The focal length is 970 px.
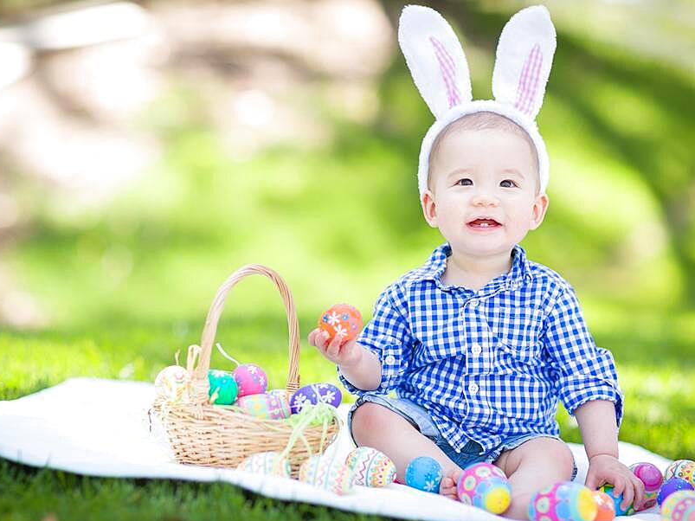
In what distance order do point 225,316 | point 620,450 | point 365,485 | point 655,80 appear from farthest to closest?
point 655,80 > point 225,316 > point 620,450 > point 365,485

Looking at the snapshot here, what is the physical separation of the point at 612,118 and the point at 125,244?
5376 millimetres

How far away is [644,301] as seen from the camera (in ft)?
27.4

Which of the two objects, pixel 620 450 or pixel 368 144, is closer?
pixel 620 450

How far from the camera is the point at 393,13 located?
35.3ft

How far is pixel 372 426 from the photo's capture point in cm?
279

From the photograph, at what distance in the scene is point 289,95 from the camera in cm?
942

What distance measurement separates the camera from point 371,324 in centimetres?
298

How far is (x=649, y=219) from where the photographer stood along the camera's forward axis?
933 cm

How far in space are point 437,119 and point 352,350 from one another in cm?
77

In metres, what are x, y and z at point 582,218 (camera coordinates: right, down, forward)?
(2.17, -0.39, 9.00)

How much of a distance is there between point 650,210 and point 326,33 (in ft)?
12.5

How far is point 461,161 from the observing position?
2.80 meters

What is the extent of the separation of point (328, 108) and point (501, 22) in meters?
2.87

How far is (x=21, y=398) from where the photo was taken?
3.11m

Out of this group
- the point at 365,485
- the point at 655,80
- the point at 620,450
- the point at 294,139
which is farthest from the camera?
the point at 655,80

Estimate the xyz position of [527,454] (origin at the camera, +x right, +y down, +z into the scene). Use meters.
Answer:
(0.50, 0.53, 2.68)

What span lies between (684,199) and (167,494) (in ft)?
27.5

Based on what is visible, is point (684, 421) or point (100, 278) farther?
point (100, 278)

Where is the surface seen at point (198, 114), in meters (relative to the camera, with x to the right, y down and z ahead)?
(-1.37, -1.34, 8.96)

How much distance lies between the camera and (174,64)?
939cm

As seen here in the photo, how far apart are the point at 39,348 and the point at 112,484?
2084 mm

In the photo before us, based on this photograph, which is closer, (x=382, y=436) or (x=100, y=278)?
(x=382, y=436)
